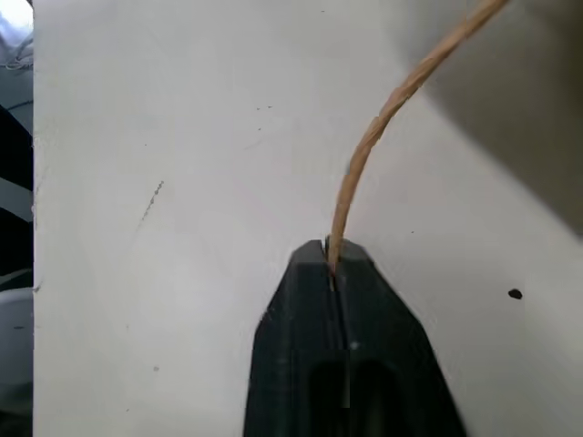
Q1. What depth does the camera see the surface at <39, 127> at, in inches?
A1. Roughly 6.0 inches

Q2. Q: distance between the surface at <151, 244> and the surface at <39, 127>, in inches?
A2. Roughly 3.3 inches

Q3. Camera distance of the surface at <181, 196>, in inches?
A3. Roughly 5.0 inches

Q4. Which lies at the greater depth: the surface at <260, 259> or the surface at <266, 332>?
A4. The surface at <260, 259>

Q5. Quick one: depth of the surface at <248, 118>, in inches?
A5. Roughly 5.5 inches

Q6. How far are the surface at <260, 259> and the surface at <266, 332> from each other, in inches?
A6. Roughly 1.7 inches

